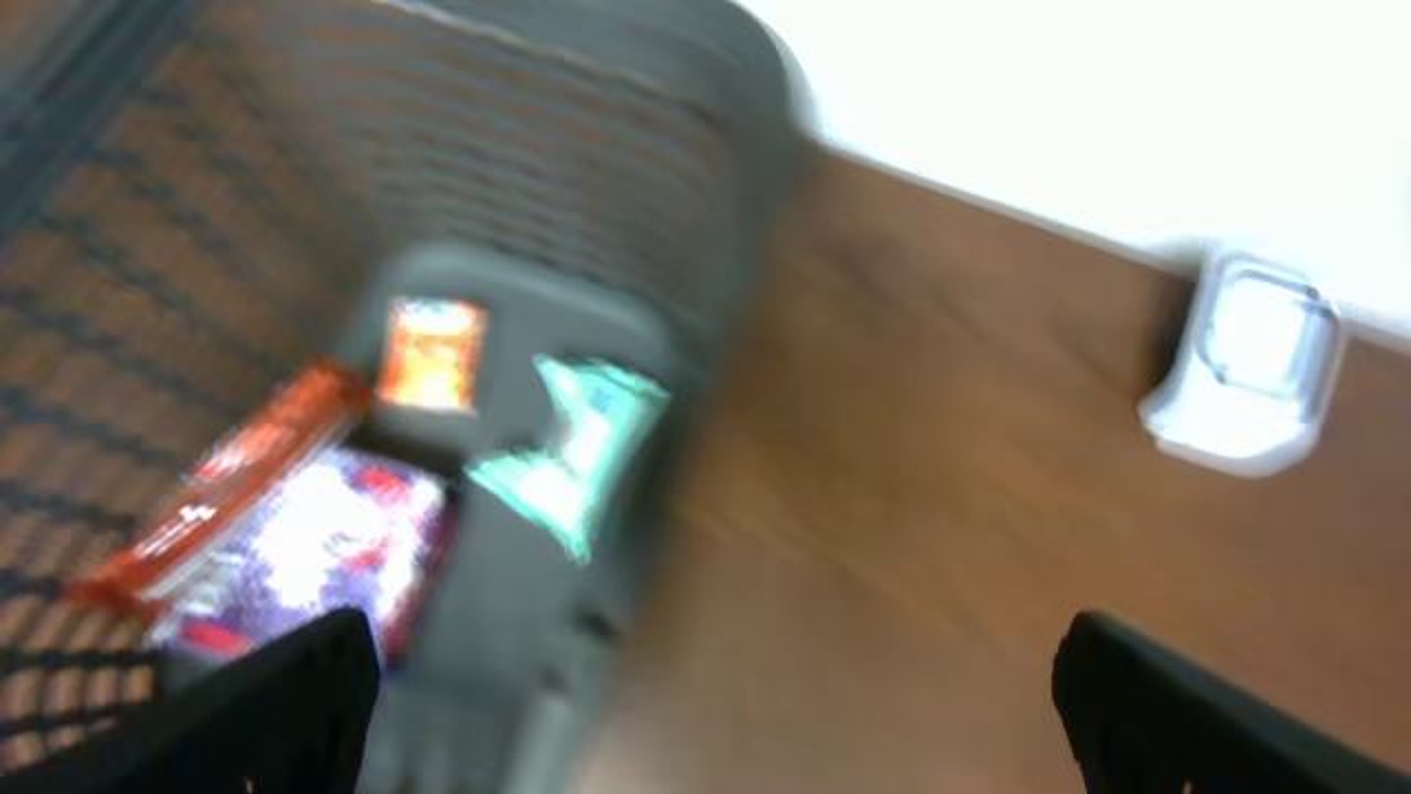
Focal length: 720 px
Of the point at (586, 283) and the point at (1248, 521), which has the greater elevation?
The point at (586, 283)
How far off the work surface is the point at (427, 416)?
36 mm
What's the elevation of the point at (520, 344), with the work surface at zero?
34 mm
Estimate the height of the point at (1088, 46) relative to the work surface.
162 mm
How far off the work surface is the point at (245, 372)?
109 mm
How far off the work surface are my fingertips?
406 mm
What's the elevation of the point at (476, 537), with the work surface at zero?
34 mm
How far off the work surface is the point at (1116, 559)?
0 mm
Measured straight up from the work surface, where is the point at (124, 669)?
76 mm
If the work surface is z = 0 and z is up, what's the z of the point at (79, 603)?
126 mm
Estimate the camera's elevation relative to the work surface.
507 mm
